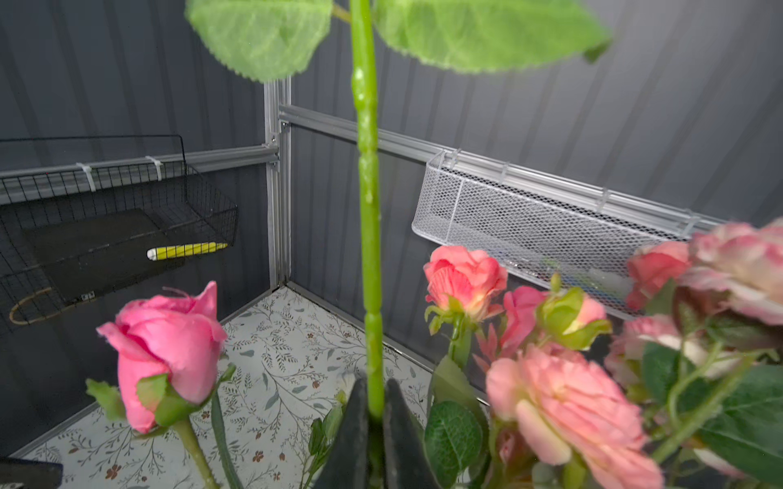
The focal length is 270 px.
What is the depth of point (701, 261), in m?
0.148
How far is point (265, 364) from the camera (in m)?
0.603
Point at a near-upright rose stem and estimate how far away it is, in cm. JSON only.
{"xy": [368, 124], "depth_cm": 6.0}
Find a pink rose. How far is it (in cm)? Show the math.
Position in the image: (167, 335)
Opposite edges: (153, 297), (188, 401)
Apparent span = √((188 - 153)² + (401 - 297)²) = 110 px
Real span ≈ 5.0 cm
Distance from the camera = focal length · real span / apparent span = 270 · 5.0 / 110 = 12.3 cm
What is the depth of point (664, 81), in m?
0.348
